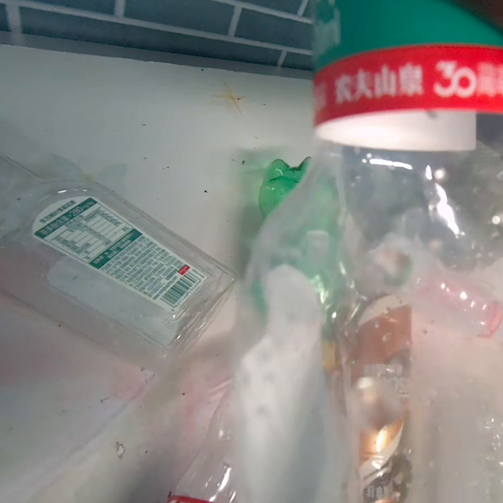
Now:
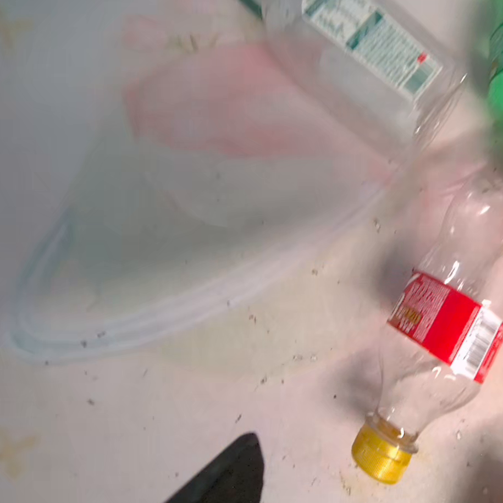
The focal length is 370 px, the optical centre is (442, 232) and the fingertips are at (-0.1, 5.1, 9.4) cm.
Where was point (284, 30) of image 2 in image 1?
out of view
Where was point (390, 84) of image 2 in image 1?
[145, 297]
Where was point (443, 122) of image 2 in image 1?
[211, 321]
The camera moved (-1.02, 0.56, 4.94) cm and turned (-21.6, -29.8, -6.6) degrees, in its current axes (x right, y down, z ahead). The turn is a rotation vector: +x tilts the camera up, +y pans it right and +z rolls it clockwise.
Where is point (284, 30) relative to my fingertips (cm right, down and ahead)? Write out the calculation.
Match in image 1: out of view, so can't triangulate
Depth by eye ≈ 19.9 cm
Right of the camera ≈ -8.5 cm
Down from the camera ≈ -10.2 cm
Offset = (right, down, depth) - fingertips = (-8.5, -10.2, 19.9) - (-0.1, 5.1, 9.4) = (-8.4, -15.3, 10.5) cm
Between the fingers? no
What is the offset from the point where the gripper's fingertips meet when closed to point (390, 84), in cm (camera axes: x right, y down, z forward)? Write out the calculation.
Match in image 1: (145, 297)
Lens distortion: small, but non-square pixels can throw off triangulation
Depth by eye ≈ 19.3 cm
Right of the camera ≈ -2.7 cm
Down from the camera ≈ -7.2 cm
Offset = (right, down, depth) - fingertips = (-2.7, -7.2, 19.3) - (-0.1, 5.1, 9.4) = (-2.6, -12.3, 9.9) cm
Between the fingers? no
